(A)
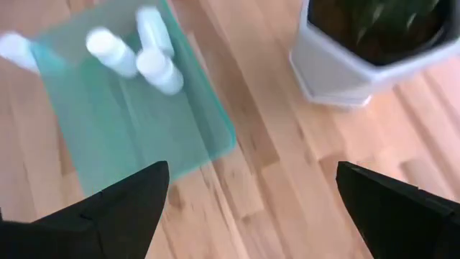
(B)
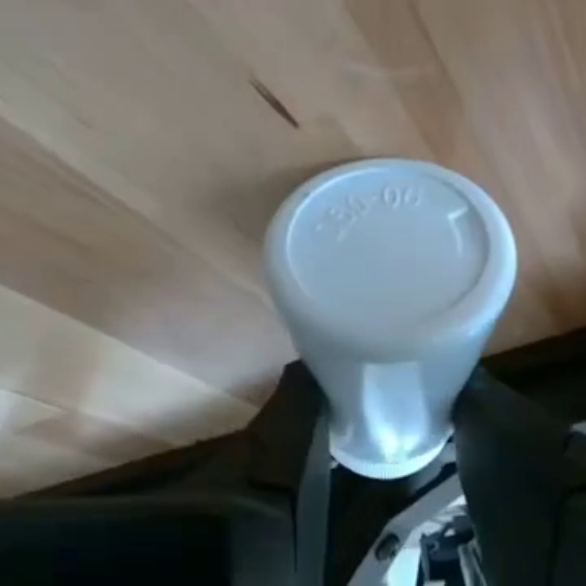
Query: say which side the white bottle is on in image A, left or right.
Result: Left
